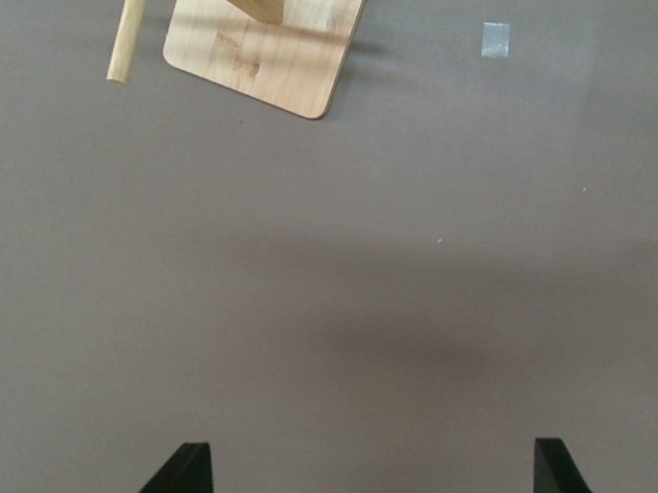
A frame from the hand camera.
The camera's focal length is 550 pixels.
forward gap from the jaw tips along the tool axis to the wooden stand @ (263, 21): 35.0 cm
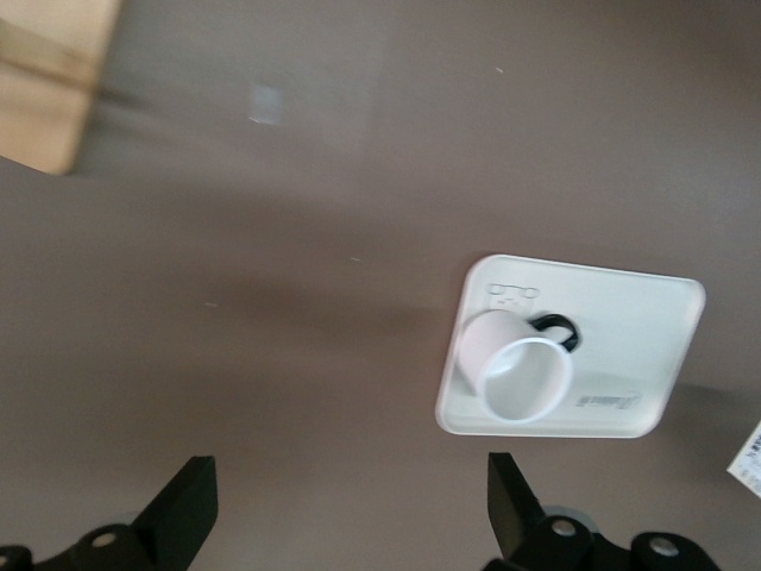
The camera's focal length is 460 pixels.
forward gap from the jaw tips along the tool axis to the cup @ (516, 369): 36.1 cm
